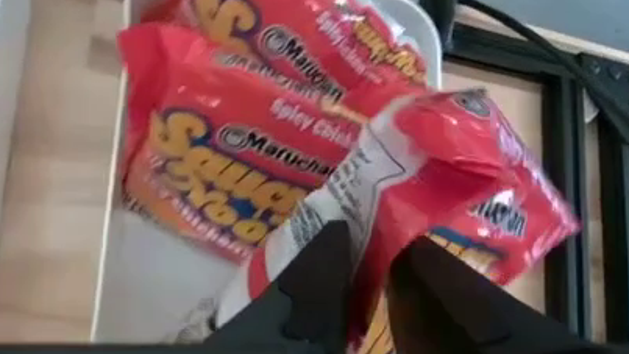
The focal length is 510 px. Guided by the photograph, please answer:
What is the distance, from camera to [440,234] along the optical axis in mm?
103

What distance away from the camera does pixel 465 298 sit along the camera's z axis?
0.233 ft

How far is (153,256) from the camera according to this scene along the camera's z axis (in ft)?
0.848

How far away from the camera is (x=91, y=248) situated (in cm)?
25.3

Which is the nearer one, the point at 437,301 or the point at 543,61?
the point at 437,301

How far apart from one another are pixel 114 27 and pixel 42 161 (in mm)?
79

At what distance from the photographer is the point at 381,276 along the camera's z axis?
0.298ft

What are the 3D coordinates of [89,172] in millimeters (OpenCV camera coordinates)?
(-112, -2, 257)

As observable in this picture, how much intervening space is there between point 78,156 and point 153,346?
0.244 metres

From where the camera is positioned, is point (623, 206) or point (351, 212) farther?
point (623, 206)

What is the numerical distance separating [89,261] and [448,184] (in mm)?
215

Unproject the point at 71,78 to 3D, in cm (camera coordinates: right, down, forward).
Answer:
(-12.3, -5.0, 25.8)

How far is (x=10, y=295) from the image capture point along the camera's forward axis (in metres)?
0.238

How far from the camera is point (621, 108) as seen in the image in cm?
38.1

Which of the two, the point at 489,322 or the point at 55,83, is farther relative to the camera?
the point at 55,83

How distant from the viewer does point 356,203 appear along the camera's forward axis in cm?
9.9

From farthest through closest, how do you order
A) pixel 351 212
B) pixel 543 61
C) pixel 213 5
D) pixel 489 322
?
pixel 543 61 → pixel 213 5 → pixel 351 212 → pixel 489 322

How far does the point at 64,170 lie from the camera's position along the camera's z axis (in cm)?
25.3

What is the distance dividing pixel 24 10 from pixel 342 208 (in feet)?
0.692

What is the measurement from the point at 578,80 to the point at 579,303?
0.162 meters

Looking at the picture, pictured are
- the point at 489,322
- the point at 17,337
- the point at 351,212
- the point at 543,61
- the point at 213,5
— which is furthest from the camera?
the point at 543,61

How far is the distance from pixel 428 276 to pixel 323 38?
0.384 ft

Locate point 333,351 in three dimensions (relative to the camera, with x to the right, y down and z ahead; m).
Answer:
(0.002, 0.023, 0.067)
